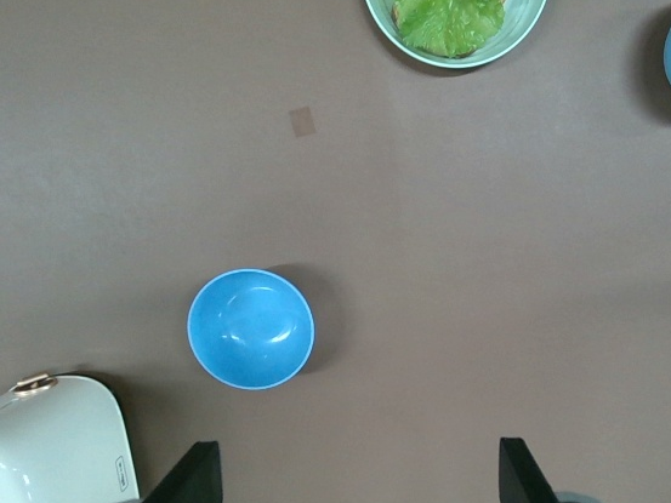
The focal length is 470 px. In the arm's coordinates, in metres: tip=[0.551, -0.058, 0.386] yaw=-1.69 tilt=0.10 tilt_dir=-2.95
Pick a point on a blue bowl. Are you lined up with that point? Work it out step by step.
Blue bowl: at (251, 329)
Spot straight below the gripper: (372, 262)
Gap right in the image ≈ -0.143 m
Gap up in the image ≈ -0.073 m
Image right, in the arm's axes = (cos(yaw), sin(yaw)) = (cos(-1.69), sin(-1.69)) = (-0.119, -0.993)
Image up, in the arm's axes = (-sin(yaw), cos(yaw)) = (0.993, -0.119)
Move = gap right · image right + gap up · image up = -0.143 · (-0.119, -0.993) + (-0.073) · (0.993, -0.119) = (-0.055, 0.151) m
Target = tip + move = (0.551, -0.058) + (-0.055, 0.151) = (0.496, 0.093) m
Length of the move = √((-0.055)² + 0.151²) = 0.161 m
Lined up (within 0.02 m)? 0.161 ≥ 0.02, so no
